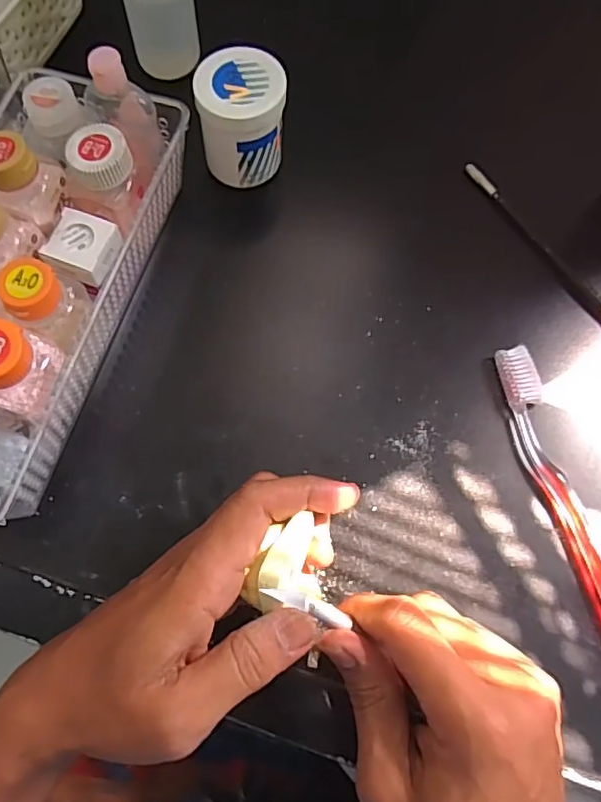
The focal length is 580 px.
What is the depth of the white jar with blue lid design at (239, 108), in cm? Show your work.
Edge pixels: (239, 46), (239, 189)
Physical span ≈ 9.3 cm
Span in the image = 189 - 46 = 143 px
Distance from the camera = focal length * physical span / span in the image = 580 * 9.3 / 143 = 37.7 cm
